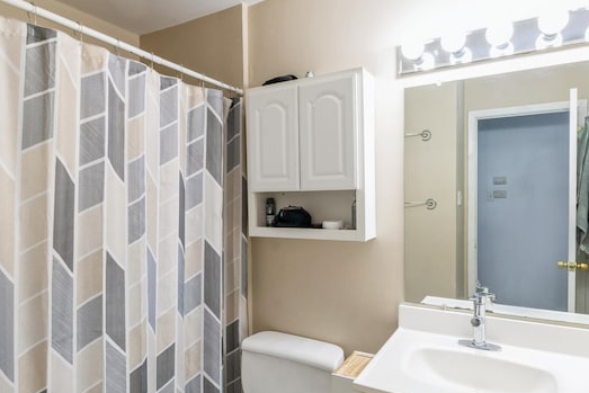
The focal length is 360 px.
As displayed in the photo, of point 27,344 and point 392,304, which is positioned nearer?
point 27,344

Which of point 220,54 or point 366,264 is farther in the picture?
point 220,54

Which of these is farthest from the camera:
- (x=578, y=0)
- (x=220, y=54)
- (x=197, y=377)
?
(x=220, y=54)

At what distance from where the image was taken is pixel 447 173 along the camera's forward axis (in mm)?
1496

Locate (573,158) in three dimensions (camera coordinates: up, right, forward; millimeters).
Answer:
(134, 977, 1288)

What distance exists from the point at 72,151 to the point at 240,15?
119cm

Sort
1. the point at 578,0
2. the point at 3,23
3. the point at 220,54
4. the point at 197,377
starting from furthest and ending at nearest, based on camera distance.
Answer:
the point at 220,54
the point at 197,377
the point at 578,0
the point at 3,23

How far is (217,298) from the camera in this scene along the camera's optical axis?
5.60ft

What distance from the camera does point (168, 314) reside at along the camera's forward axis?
1513 millimetres

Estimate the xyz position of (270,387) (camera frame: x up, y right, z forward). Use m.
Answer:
(-0.88, -0.11, 1.67)

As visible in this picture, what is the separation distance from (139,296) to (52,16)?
986 millimetres

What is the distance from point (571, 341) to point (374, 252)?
2.44 feet

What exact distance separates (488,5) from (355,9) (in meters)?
0.54

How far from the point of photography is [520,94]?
1.36 metres

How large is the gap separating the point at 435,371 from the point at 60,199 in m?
1.40

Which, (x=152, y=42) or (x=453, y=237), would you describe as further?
(x=152, y=42)

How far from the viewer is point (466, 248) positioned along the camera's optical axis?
148cm

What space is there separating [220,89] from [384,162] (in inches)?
38.3

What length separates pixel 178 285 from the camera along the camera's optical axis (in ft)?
5.19

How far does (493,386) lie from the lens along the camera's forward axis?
1243 millimetres

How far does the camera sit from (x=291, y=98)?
5.25 feet

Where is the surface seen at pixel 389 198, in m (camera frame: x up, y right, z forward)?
(-0.01, 0.41, 1.60)

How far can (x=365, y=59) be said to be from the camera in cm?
162
